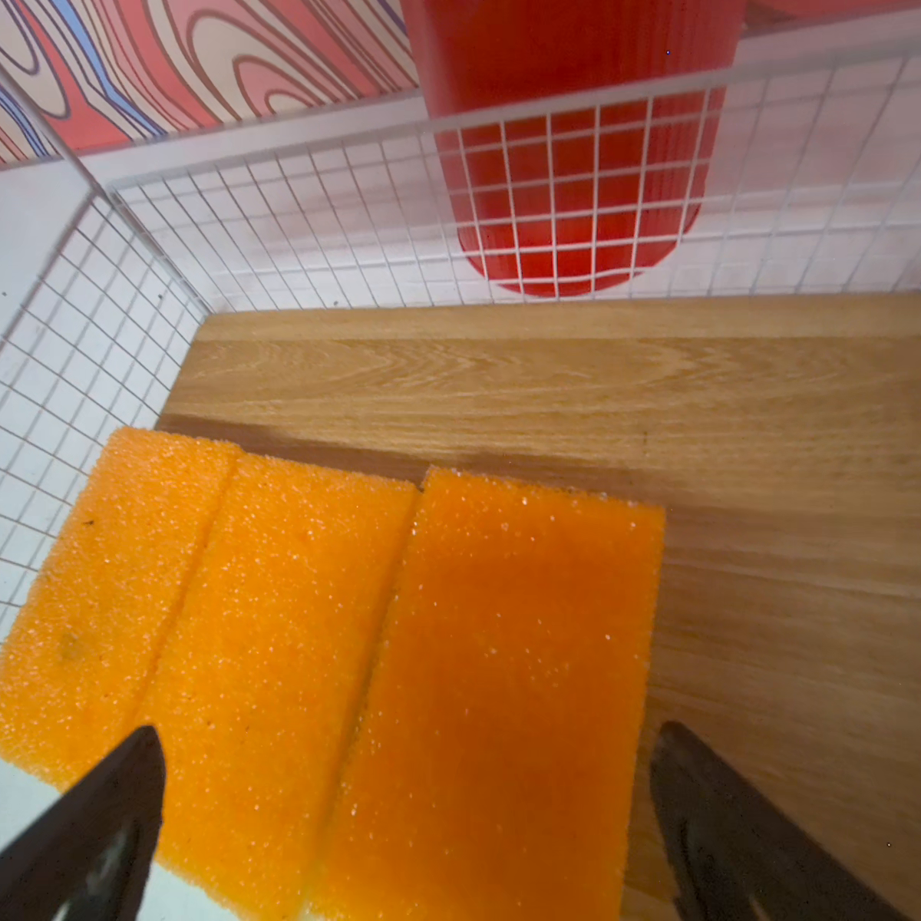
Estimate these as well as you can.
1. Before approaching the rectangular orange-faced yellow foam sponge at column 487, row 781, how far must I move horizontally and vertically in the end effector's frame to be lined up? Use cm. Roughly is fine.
The alignment correction needed for the rectangular orange-faced yellow foam sponge at column 487, row 781 in gripper coordinates is 2 centimetres right and 3 centimetres down.
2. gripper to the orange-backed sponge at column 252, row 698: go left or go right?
My answer: left.
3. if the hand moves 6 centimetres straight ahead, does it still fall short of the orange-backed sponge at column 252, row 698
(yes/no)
no
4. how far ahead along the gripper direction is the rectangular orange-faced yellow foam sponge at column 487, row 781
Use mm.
16 millimetres.
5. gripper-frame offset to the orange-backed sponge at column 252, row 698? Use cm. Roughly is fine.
Using the gripper's own axes, the move from the fingertips to the orange-backed sponge at column 252, row 698 is 4 centimetres left, 4 centimetres down and 4 centimetres forward.
